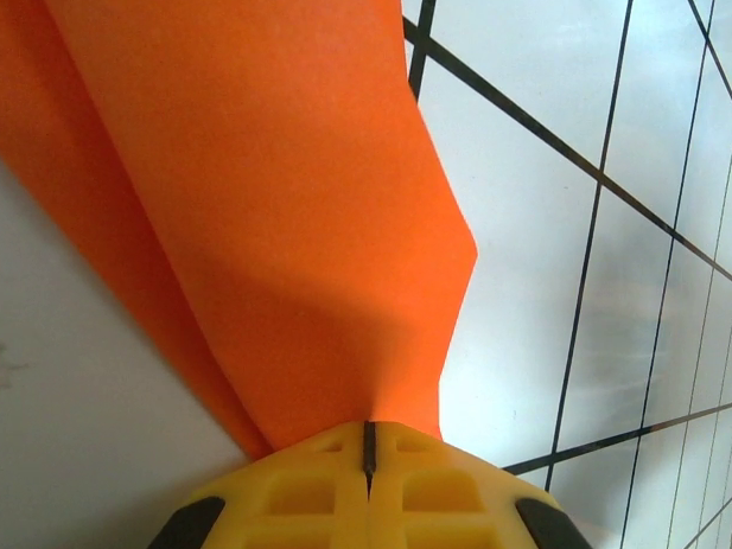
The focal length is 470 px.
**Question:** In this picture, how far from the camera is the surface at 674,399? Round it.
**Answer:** about 11 inches

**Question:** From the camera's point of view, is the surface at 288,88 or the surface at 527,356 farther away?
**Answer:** the surface at 527,356

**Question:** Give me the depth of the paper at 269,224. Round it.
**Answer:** about 3 inches

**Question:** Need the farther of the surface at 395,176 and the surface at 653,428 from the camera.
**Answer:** the surface at 653,428

